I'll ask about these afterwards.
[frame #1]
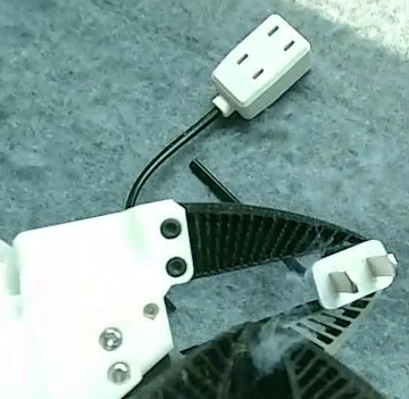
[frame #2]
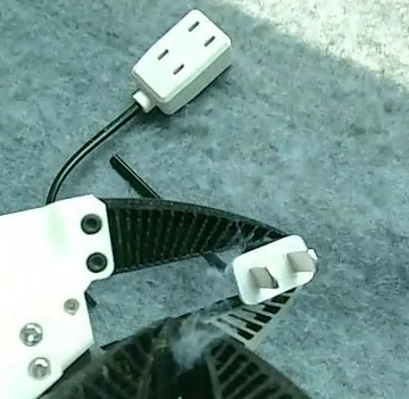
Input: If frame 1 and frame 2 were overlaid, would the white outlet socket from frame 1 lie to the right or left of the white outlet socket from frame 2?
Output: Right.
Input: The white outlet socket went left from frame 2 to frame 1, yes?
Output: No.
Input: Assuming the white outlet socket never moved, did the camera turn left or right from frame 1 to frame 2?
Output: Right.
